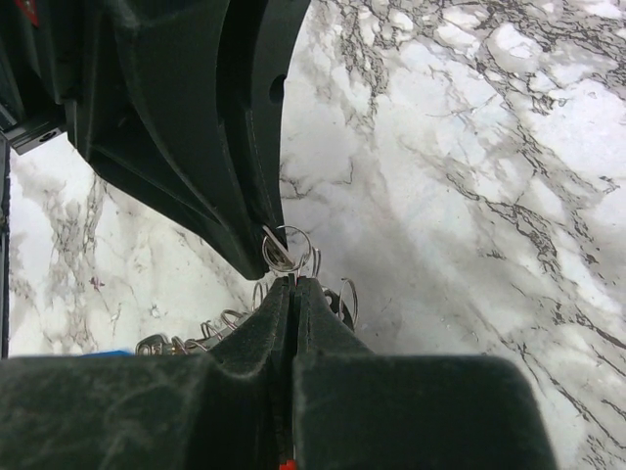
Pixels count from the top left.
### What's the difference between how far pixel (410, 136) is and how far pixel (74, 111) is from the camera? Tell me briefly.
10.5 cm more distance.

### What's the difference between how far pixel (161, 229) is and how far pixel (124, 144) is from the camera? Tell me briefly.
12.5 cm more distance.

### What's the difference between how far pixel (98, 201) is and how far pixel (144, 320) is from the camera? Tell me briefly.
5.9 cm more distance.

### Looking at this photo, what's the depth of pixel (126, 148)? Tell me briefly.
Maybe 12.4 cm.

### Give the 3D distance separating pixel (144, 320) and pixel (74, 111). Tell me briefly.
Roughly 14.8 cm in a straight line.

